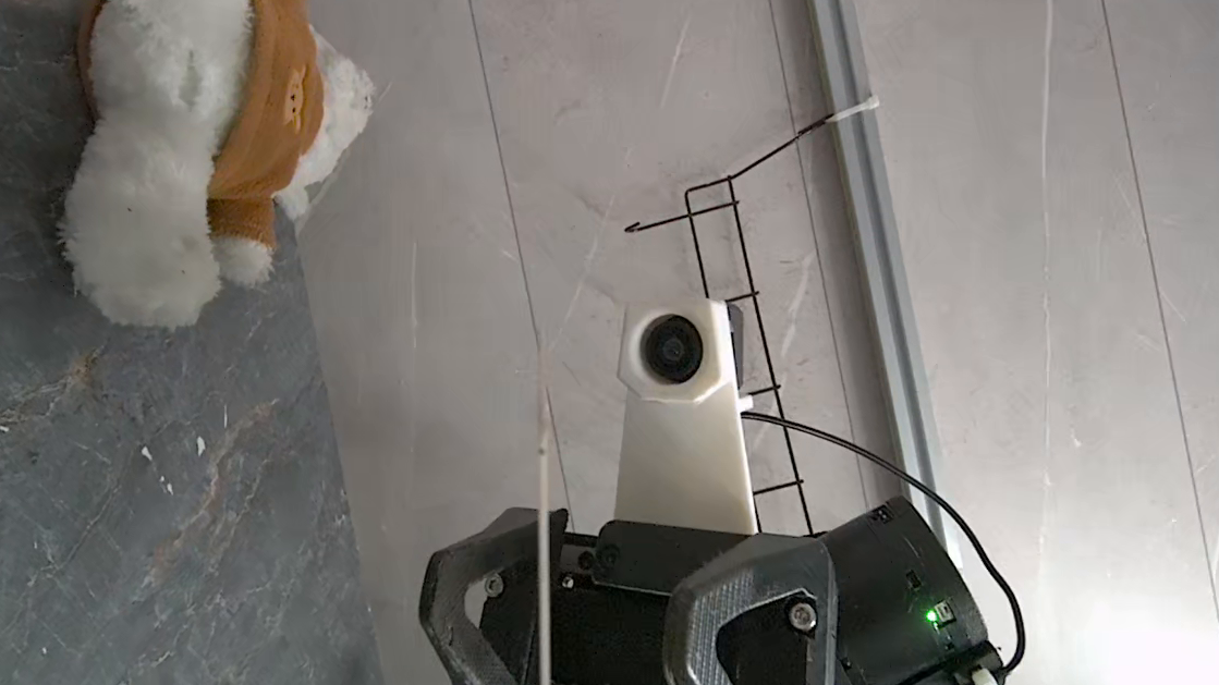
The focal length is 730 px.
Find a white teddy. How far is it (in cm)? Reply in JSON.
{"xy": [157, 230], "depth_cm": 33.7}
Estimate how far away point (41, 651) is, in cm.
30.7
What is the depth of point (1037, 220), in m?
0.608
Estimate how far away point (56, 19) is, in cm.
38.6
